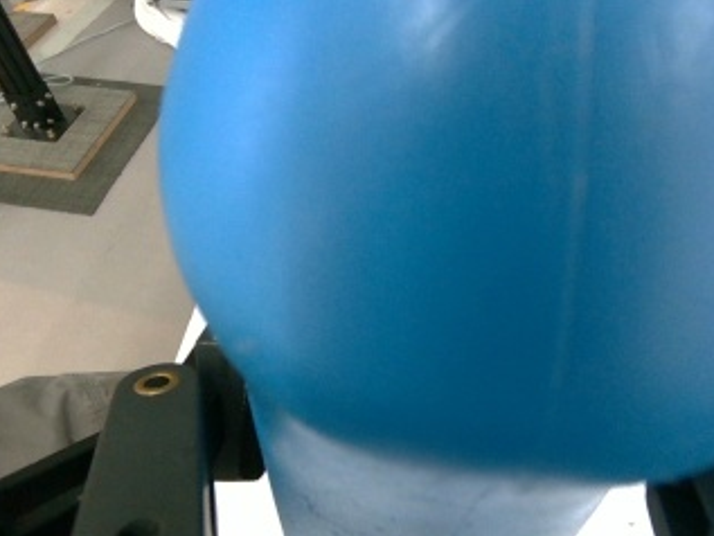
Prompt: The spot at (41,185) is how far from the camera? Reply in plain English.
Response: From where the picture was taken, the spot at (41,185) is about 1.341 m away.

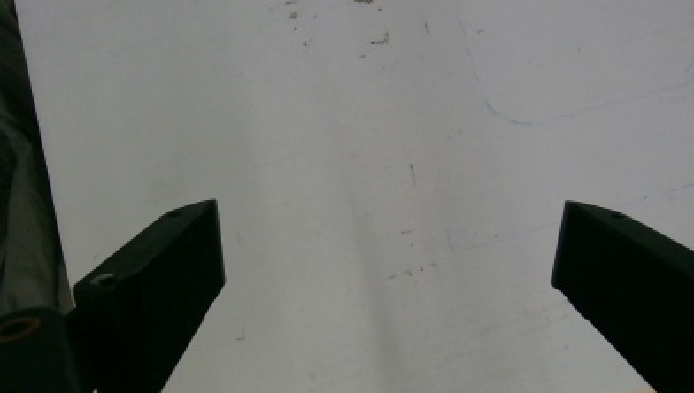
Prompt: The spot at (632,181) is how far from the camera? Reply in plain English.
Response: From where the picture was taken, the spot at (632,181) is about 0.268 m away.

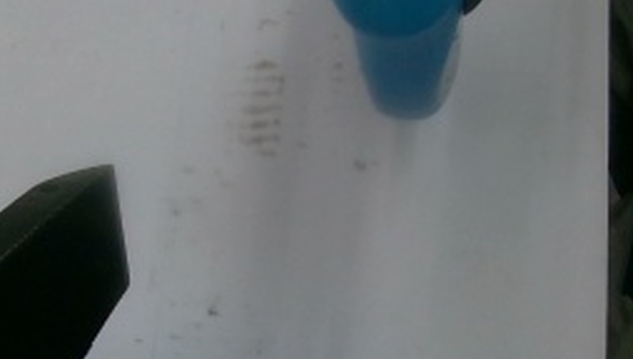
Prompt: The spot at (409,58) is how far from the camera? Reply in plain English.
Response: From where the picture was taken, the spot at (409,58) is about 0.208 m away.

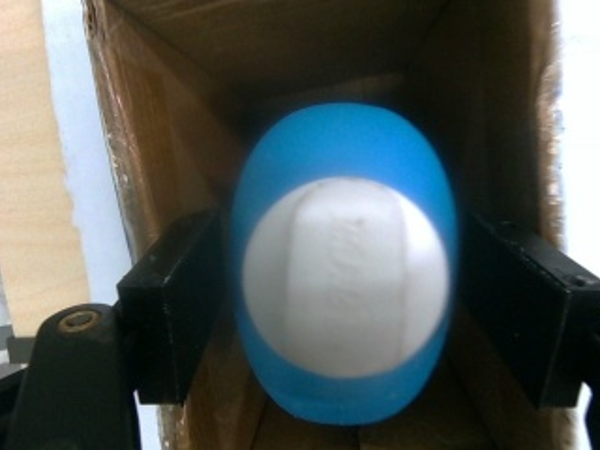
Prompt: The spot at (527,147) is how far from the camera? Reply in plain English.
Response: From where the picture was taken, the spot at (527,147) is about 0.095 m away.

